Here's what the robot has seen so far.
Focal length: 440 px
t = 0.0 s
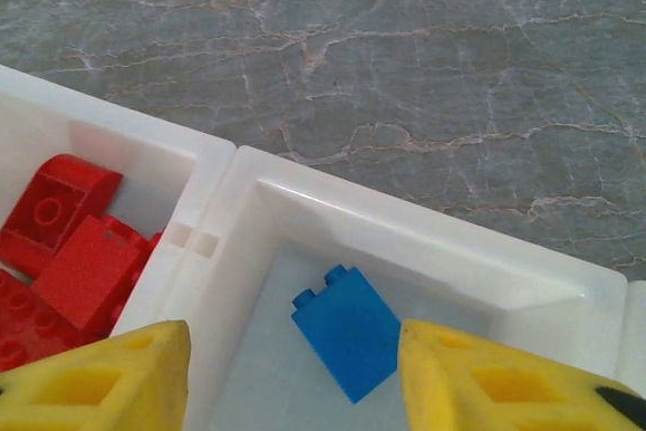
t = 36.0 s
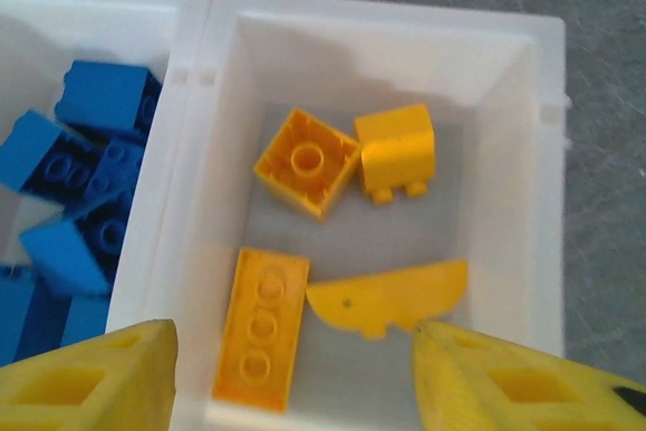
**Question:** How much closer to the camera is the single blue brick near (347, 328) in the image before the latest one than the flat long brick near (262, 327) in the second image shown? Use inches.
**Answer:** 1.0 in

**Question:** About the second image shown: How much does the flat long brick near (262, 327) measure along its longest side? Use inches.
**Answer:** about 2.5 in

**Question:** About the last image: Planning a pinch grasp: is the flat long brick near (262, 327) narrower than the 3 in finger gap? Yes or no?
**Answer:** yes

